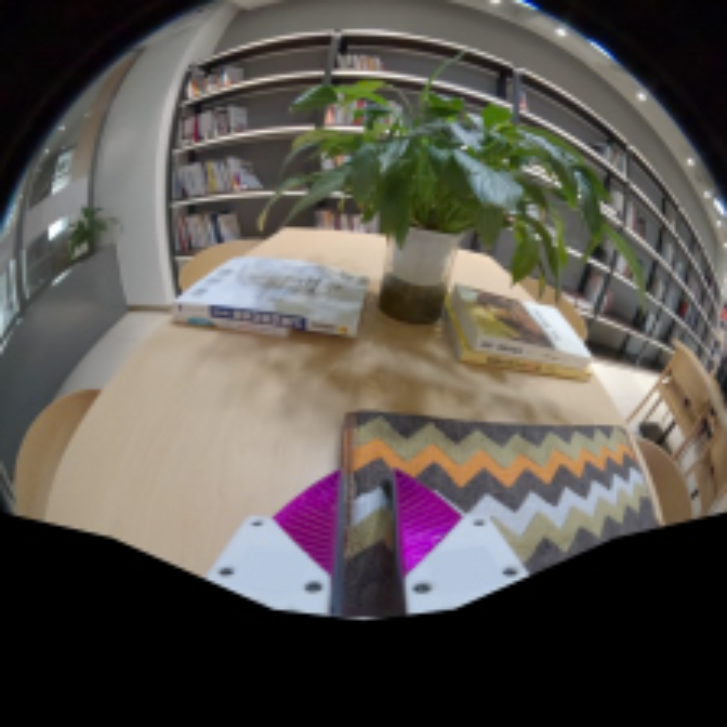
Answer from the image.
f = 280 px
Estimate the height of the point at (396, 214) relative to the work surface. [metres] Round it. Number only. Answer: 0.16
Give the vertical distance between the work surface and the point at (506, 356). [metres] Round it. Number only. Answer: 0.02
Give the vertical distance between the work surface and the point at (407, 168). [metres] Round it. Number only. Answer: 0.20
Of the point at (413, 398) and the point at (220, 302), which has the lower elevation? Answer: point at (413, 398)
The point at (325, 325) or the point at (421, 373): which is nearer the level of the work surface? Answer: point at (421, 373)
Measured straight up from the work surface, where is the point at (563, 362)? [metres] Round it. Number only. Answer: 0.02
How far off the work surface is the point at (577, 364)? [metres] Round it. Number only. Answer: 0.02
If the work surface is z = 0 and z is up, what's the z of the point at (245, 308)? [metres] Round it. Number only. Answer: 0.03
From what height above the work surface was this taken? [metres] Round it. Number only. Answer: 0.19
